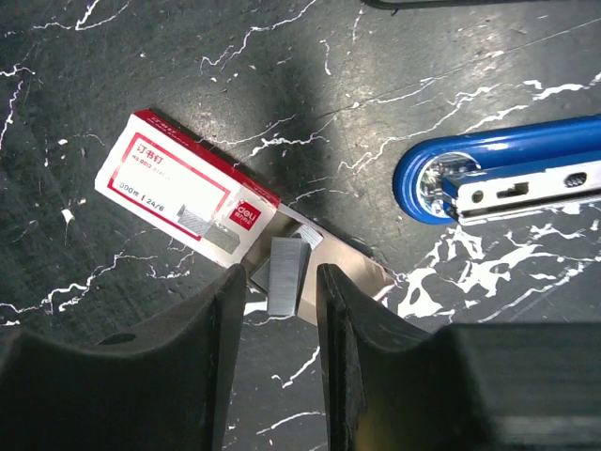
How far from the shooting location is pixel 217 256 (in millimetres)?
160

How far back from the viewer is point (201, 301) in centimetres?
9.9

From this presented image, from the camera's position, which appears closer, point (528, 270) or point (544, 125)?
point (544, 125)

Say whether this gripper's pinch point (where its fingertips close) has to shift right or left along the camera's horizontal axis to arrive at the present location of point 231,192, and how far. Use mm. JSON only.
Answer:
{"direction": "left", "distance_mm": 20}

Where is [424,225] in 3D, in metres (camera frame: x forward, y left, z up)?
(0.172, -0.058, 0.001)

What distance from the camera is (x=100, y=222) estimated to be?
0.566ft

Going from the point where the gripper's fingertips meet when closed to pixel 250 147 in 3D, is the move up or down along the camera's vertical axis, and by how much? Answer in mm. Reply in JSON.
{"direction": "up", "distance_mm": 52}

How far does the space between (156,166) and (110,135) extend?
3.2 cm

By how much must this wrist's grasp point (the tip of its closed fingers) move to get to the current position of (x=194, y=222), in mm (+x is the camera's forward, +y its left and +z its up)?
(5, 36, 20)

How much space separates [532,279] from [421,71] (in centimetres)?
11.5

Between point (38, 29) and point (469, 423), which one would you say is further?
point (38, 29)

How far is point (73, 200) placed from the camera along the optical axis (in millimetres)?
169

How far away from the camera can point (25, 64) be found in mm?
149

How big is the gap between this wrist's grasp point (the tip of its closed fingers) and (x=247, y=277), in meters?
0.029

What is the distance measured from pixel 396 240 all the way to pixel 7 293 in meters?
0.197

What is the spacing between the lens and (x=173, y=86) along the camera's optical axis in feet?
0.497

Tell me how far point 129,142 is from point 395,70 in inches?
4.33

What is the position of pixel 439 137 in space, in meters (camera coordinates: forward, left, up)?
(0.158, -0.059, 0.039)

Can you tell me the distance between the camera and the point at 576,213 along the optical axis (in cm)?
16.9

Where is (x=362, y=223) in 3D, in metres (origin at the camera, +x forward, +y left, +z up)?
(0.172, -0.028, 0.003)

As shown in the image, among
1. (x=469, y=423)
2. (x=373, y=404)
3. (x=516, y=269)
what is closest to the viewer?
(x=469, y=423)

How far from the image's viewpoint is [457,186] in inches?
5.24

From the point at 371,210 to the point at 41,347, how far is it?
5.85 inches

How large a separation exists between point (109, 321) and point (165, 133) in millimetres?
109

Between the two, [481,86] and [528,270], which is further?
[528,270]

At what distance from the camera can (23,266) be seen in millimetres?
181

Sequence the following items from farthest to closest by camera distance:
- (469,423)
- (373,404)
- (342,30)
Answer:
(342,30) > (373,404) > (469,423)
